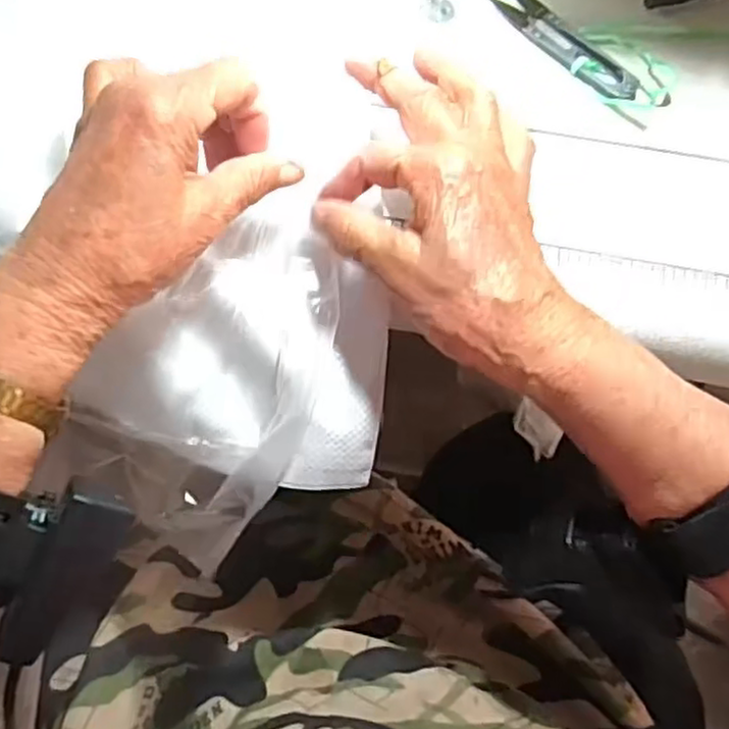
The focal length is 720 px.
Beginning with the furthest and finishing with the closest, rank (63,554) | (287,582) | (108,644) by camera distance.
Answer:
(287,582), (108,644), (63,554)

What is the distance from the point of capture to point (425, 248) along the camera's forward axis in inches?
11.02

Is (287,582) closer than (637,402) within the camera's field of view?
No

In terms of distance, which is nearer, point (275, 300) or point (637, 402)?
point (637, 402)

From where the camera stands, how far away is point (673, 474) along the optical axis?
27.7 centimetres

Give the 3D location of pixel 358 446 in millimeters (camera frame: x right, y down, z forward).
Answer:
(-4, 38, 340)

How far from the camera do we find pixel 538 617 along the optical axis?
0.432m

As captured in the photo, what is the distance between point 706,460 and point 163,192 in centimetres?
21.8

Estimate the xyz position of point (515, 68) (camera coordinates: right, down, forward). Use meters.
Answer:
(0.080, -0.158, 0.384)

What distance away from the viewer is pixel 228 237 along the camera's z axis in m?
0.312

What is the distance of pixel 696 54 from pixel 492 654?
35.5 centimetres

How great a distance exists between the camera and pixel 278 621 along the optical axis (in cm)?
47.0

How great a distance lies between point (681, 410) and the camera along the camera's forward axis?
0.275 m

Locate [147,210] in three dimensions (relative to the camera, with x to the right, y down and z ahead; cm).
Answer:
(-7.8, -5.5, 24.9)

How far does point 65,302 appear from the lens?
24.5cm

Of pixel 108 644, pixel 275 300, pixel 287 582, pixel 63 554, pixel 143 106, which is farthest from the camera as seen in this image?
pixel 287 582

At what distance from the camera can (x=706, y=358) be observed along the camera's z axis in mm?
357

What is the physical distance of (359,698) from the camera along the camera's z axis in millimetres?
389

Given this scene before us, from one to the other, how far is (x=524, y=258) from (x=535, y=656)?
0.254 m

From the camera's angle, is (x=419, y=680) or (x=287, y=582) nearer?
(x=419, y=680)

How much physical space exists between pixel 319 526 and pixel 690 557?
0.255 metres

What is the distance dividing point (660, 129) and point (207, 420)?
275 millimetres

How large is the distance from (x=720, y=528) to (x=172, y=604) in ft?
1.006
